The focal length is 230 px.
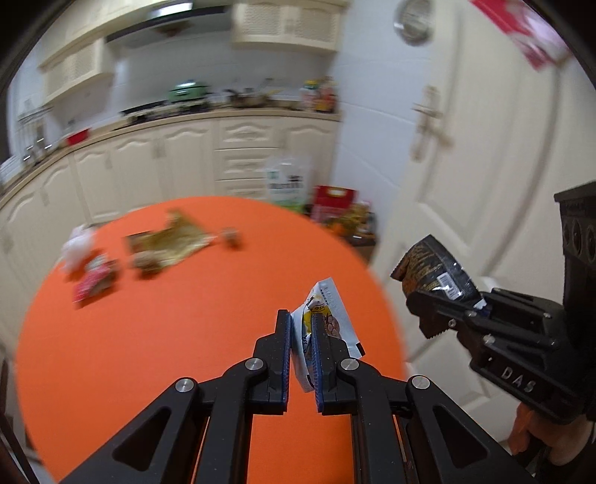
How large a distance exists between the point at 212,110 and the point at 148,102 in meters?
0.81

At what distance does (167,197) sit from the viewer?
163.9 cm

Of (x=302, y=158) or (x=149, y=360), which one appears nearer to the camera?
(x=149, y=360)

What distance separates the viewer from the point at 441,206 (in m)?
0.53

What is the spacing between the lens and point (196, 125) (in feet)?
4.39

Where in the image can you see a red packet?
[91,285]

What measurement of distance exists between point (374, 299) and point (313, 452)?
226 mm

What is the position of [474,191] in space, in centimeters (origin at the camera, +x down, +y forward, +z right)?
(-14.0, 40.4, 38.8)

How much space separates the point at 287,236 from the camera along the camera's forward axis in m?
0.44

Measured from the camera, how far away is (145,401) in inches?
7.38

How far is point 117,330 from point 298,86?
2.18 meters

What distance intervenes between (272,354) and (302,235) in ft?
1.20

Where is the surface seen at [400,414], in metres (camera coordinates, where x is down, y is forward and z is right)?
(0.051, 0.059, 0.033)

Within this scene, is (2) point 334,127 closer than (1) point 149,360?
No

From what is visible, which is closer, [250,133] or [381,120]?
[381,120]

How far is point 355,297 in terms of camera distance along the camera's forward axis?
1.094 ft

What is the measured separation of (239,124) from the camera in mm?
1397

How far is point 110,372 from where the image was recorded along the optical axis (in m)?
0.20

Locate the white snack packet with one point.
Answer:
(328,319)
